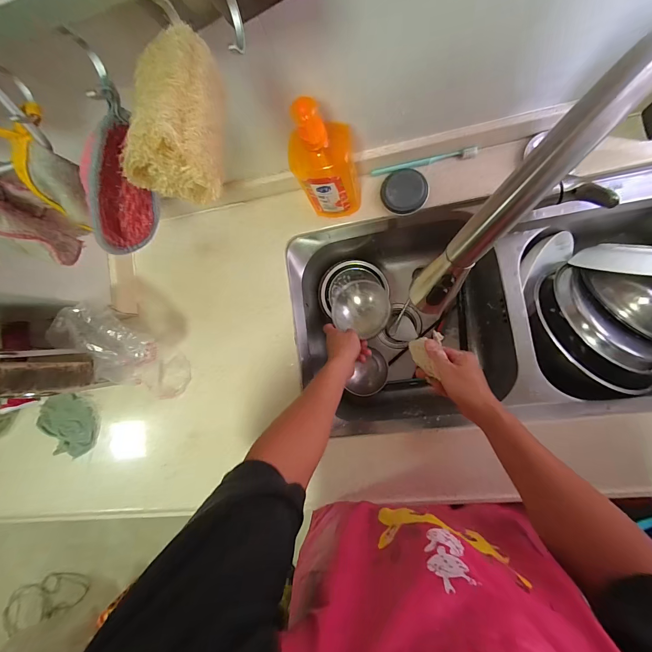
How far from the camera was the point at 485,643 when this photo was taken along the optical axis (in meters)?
0.181

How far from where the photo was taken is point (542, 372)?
0.562 meters

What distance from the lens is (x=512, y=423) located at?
16.24 inches

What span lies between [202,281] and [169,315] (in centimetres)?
9.9

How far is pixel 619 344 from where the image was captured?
0.567 meters

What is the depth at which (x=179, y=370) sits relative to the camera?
25.38 inches

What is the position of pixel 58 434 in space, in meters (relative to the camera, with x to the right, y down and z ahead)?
(-0.559, 0.224, 0.678)

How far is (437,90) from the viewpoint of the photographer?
1.604 feet

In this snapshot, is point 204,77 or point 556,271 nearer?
point 204,77

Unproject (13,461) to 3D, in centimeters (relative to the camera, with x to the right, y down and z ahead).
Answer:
(-72.3, 31.1, 75.3)

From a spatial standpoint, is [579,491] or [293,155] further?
[293,155]

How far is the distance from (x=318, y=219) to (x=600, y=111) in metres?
0.472

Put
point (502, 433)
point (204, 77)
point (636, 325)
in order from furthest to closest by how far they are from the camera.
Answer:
point (636, 325) → point (502, 433) → point (204, 77)

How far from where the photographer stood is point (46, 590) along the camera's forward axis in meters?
1.536

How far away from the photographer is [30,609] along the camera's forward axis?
4.912 ft

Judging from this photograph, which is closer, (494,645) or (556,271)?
(494,645)

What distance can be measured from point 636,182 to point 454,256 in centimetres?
50.8

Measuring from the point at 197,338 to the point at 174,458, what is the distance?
0.244m

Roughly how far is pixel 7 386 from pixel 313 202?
0.500 m

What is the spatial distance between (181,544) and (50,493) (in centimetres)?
80.1

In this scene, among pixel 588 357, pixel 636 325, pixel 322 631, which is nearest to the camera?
pixel 322 631

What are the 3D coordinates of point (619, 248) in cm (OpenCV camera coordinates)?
(53.6, -14.2, 58.0)

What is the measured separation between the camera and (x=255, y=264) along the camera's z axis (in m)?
0.635
